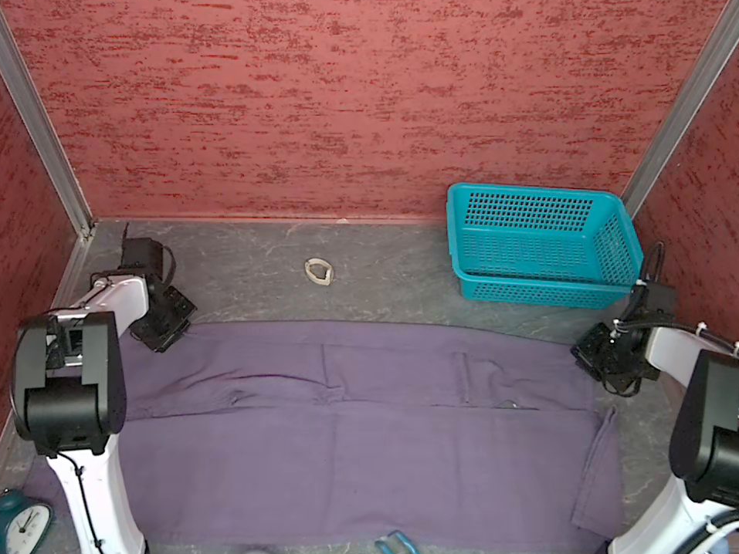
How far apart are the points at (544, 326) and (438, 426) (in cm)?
30.9
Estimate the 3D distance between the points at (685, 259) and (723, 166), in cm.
18.5
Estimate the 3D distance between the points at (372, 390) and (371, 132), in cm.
49.1
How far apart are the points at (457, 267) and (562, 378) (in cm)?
26.8
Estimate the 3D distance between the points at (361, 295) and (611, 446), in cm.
50.4
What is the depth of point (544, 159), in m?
1.141
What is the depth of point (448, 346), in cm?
104.0
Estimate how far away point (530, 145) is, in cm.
111.2
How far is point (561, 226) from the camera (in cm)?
120.7
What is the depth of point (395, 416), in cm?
95.0
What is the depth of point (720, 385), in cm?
52.1
